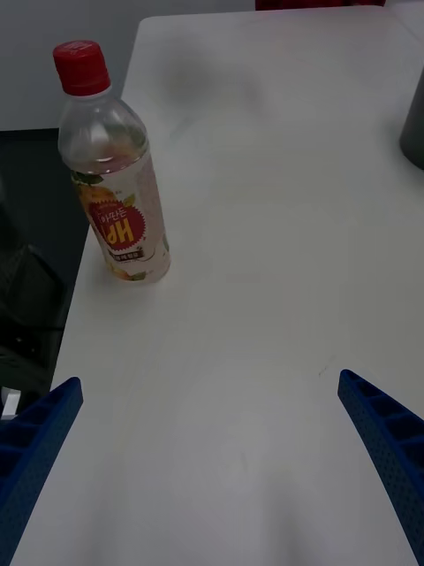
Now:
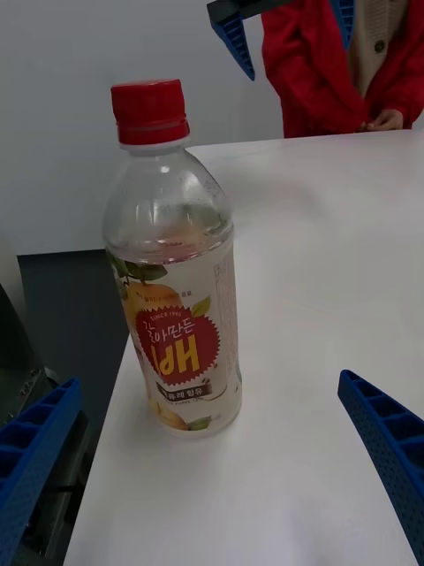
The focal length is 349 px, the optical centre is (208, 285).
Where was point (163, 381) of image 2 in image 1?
[111, 248]
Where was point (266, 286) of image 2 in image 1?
[202, 178]
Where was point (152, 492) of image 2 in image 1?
[109, 315]
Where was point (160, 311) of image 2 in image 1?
[102, 203]
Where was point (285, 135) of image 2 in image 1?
[255, 2]
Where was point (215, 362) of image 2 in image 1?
[143, 235]
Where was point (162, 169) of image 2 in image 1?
[94, 110]
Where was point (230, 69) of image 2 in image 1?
out of view
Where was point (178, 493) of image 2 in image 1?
[125, 315]
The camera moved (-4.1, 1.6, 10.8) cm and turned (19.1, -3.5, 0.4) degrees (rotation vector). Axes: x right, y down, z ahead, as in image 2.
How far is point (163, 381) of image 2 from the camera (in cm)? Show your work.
Match in image 1: (111, 248)
Lens distortion: small
Corrected for the turn = (111, 248) rotated by (-19.1, 3.5, -0.4) degrees = (132, 366)
Shift in x = 132 - 163 = -31 px
Pixels from centre = 132 - 208 = -76 px
Depth = (focal length * move right - pixels from centre * move ahead) / shift = (349 * (-4.1) - (-76) * 10.8) / (-31) = (-1430.9 - (-820.8)) / (-31) = -610.1 / (-31) = 19.7 cm
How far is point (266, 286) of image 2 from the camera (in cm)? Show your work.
Match in image 1: (202, 178)
Lens distortion: small
Corrected for the turn = (202, 178) rotated by (-19.1, 3.5, -0.4) degrees = (223, 297)
Shift in x = 223 - 266 = -43 px
Pixels from centre = 223 - 208 = 15 px
Depth = (focal length * move right - pixels from centre * move ahead) / shift = (349 * (-4.1) - 15 * 10.8) / (-43) = (-1430.9 - 162) / (-43) = -1592.9 / (-43) = 37.0 cm
